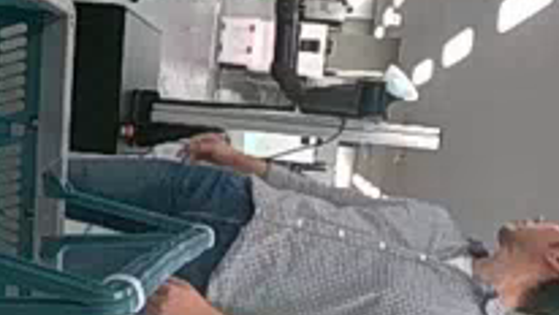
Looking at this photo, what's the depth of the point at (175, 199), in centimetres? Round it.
128 cm.

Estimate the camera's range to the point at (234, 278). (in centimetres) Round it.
121 cm.

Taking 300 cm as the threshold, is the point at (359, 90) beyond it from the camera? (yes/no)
No.

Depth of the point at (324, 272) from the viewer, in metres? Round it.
1.21 m.

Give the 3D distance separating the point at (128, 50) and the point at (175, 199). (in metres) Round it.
1.20 m.

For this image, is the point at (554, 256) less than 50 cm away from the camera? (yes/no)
No.

